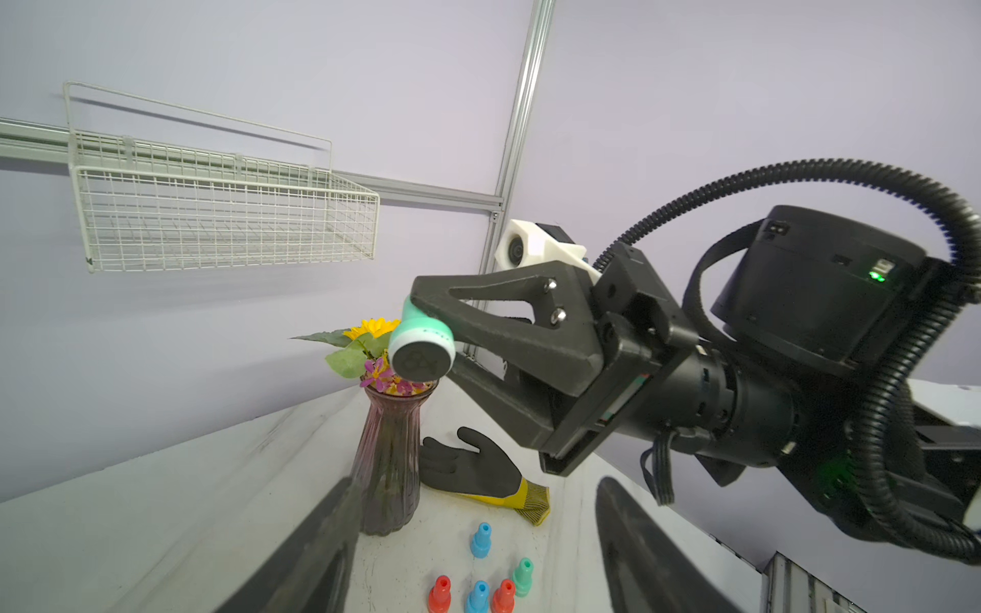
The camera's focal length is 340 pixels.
**Question:** In standard image coordinates, where y grows downward, which of the teal stamp or the flower vase has the larger y value?
**Answer:** The flower vase.

**Question:** From the camera's view, if a tape measure were pulled out from the gripper to reach the flower vase, which way would it extend, right or left?
**Answer:** Left.

**Question:** If grasping right here misses the flower vase, should the retry be further to the left or right in the camera view?
**Answer:** Left.

